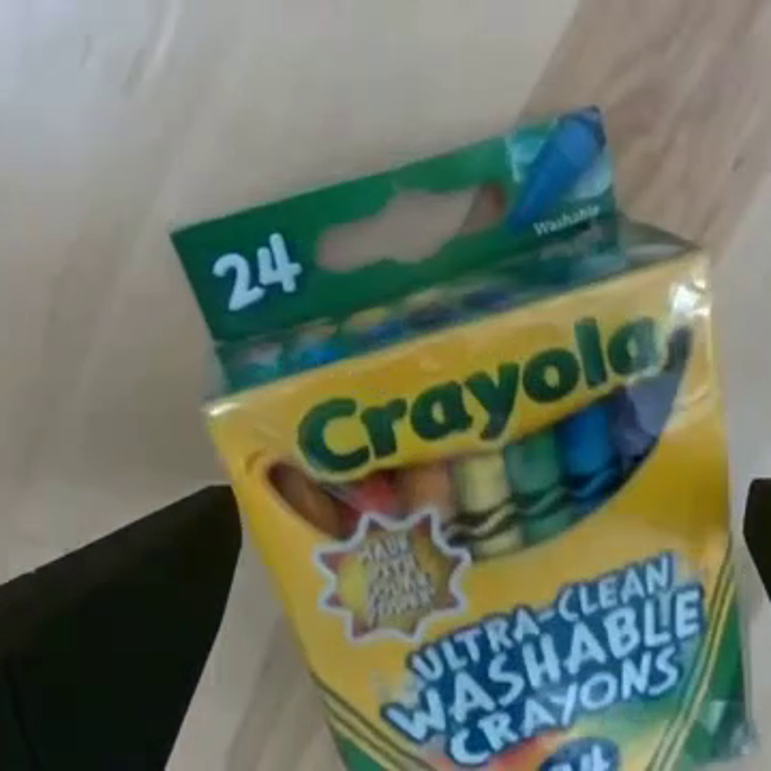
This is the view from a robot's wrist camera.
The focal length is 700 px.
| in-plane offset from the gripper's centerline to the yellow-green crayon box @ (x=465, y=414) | 0.005 m left; 0.023 m up |
